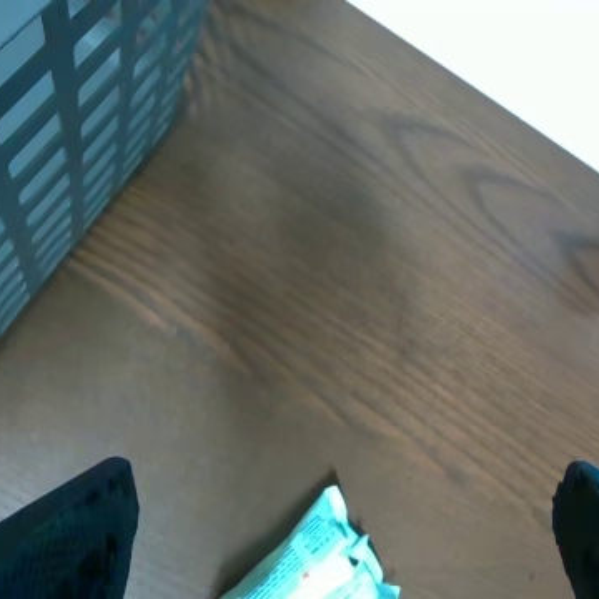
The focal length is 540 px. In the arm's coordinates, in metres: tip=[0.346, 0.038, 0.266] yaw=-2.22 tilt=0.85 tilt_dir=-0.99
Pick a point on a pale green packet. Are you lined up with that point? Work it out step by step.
Pale green packet: at (323, 566)
Spot straight below the gripper: (183, 485)
Offset right in the picture: about 0.086 m
Offset up in the picture: about -0.047 m
Picture right, in the arm's axes = (cos(yaw), sin(yaw)) = (cos(-2.22), sin(-2.22)) = (-0.605, -0.797)
Picture up, in the arm's axes = (-sin(yaw), cos(yaw)) = (0.797, -0.605)
Move = offset right * picture right + offset up * picture up = 0.086 * (-0.605, -0.797) + (-0.047) * (0.797, -0.605) = (-0.089, -0.040) m
Target = tip + move = (0.346, 0.038) + (-0.089, -0.040) = (0.257, -0.002) m
Length of the move = sqrt((-0.089)^2 + (-0.040)^2) = 0.098 m
Lined up (within 0.02 m)? 0.098 >= 0.02, so no
